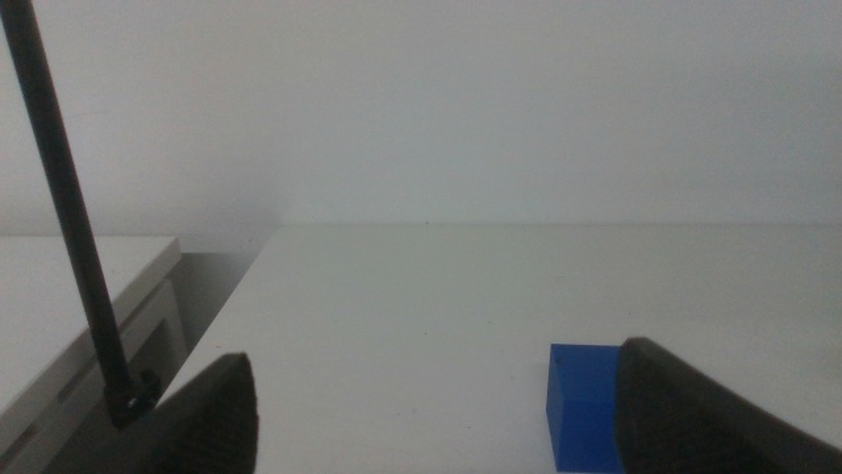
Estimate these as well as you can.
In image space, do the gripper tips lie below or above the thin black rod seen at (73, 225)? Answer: Below.
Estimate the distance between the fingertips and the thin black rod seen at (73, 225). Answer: 41 centimetres.
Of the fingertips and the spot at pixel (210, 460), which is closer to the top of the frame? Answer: The fingertips.
